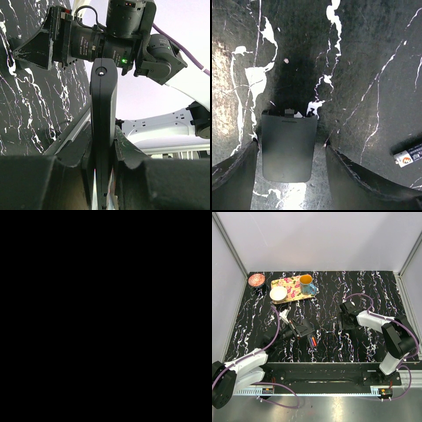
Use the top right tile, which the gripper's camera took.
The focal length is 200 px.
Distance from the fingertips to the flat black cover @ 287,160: 0.3 inches.
